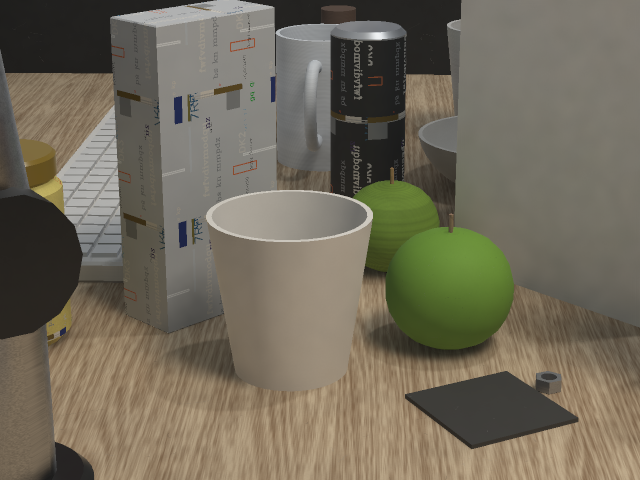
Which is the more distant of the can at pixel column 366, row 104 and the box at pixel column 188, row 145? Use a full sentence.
Comparing the can at pixel column 366, row 104 with the box at pixel column 188, row 145, the object at greater depth is the can.
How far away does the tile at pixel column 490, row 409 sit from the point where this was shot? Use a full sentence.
The distance between the lens and the tile at pixel column 490, row 409 is 696 mm.
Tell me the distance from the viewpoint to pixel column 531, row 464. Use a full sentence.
Measured from the camera, pixel column 531, row 464 is 647 mm away.
